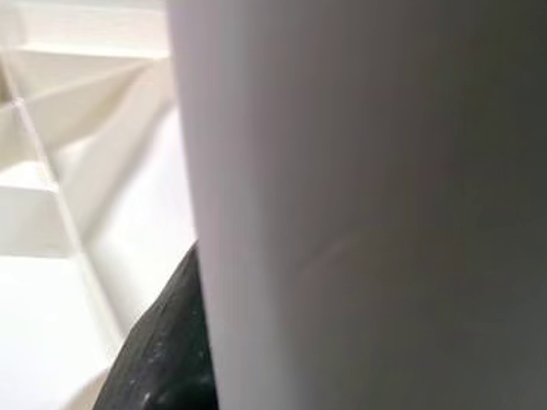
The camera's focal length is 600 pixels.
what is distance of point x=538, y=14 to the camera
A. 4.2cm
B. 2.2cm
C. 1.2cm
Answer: A
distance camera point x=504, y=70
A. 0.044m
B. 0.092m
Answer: A
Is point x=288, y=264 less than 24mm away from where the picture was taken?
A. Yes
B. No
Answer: B
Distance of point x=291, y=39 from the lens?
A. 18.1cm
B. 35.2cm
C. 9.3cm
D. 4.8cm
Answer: D
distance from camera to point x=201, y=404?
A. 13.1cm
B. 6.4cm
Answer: B
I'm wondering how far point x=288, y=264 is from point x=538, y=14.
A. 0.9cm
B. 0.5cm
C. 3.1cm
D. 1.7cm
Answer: C
